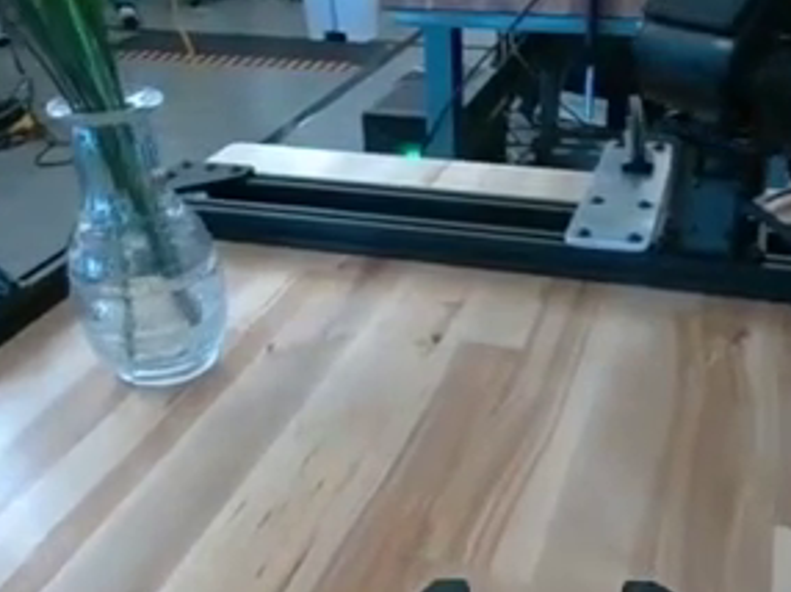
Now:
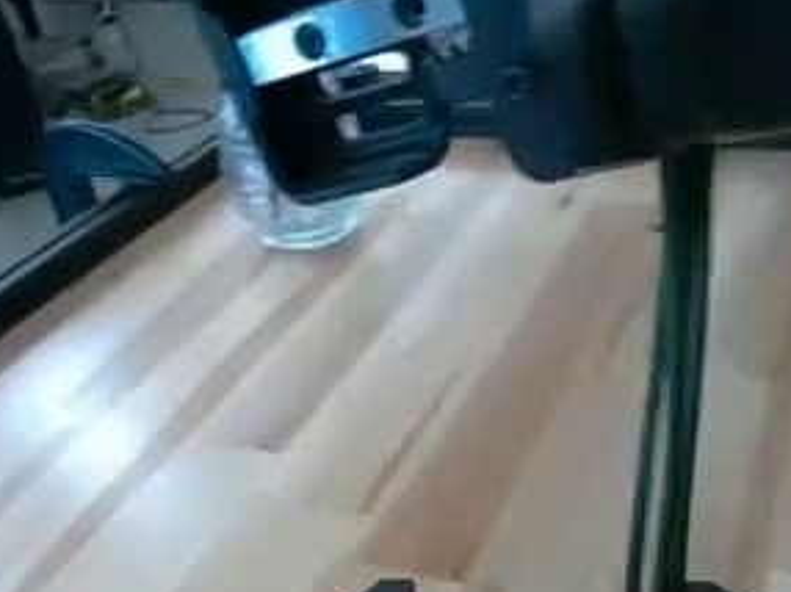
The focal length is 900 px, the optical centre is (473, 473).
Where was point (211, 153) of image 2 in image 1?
[61, 272]
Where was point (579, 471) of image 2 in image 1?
out of view
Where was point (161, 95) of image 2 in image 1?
[53, 127]
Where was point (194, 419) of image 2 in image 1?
out of view
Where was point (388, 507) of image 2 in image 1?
out of view
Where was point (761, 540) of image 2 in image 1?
out of view
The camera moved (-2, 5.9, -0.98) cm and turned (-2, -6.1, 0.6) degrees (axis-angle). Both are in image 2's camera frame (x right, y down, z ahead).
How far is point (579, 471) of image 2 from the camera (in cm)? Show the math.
In image 1: out of view, so can't triangulate
Depth ≈ 31.6 cm
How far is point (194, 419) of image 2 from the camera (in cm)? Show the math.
In image 1: out of view, so can't triangulate
Depth ≈ 36.2 cm
